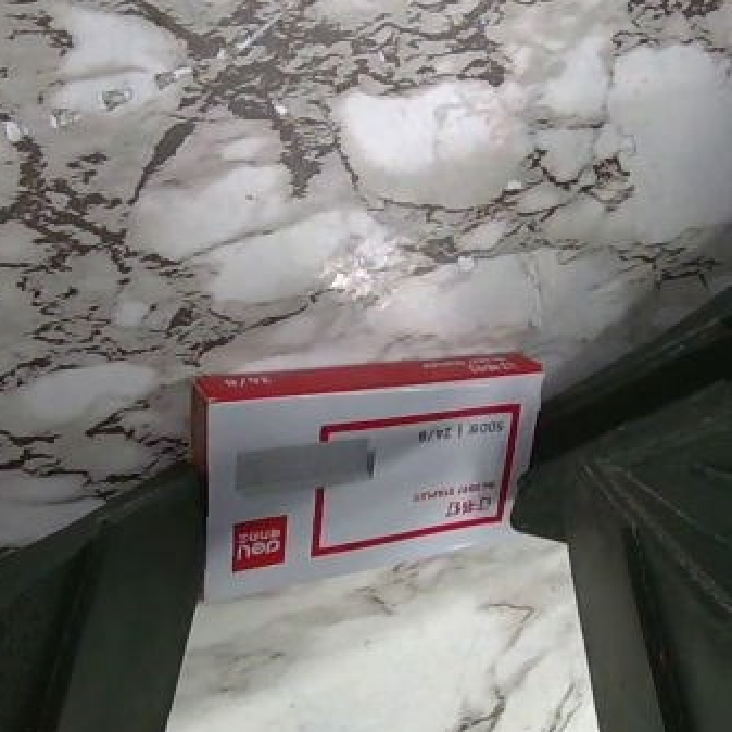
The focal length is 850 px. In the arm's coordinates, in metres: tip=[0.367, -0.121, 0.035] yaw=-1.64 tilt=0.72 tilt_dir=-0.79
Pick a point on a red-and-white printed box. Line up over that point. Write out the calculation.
Red-and-white printed box: pixel (344, 470)
Where the gripper would land: (366, 460)
Offset right in the image ≈ -0.004 m
Offset up in the image ≈ 0.000 m
Image right, in the arm's axes = (cos(yaw), sin(yaw)) = (cos(-1.64), sin(-1.64)) = (-0.069, -0.998)
Image up, in the arm's axes = (-sin(yaw), cos(yaw)) = (0.998, -0.069)
Move = offset right × image right + offset up × image up = -0.004 × (-0.069, -0.998) + 0.000 × (0.998, -0.069) = (0.000, 0.004) m
Goal = tip + move = (0.367, -0.121) + (0.000, 0.004) = (0.367, -0.117) m
Distance to move = √(0.000² + 0.004²) = 0.004 m
Lined up before the move (within 0.02 m)? 0.004 < 0.02, so yes
